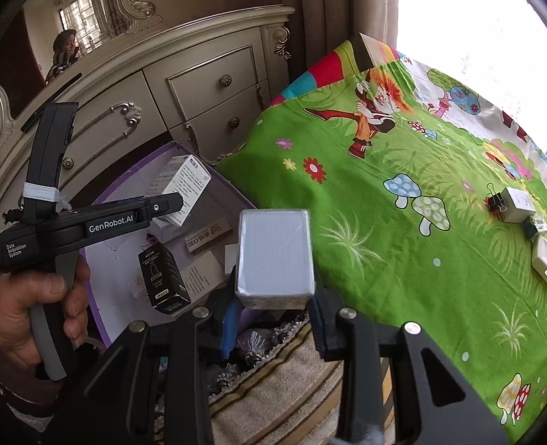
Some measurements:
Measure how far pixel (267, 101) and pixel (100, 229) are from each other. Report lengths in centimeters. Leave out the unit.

53.8

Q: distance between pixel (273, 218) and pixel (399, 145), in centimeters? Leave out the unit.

29.0

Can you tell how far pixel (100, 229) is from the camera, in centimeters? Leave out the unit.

10.1

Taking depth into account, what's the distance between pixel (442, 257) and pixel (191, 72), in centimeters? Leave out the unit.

49.4

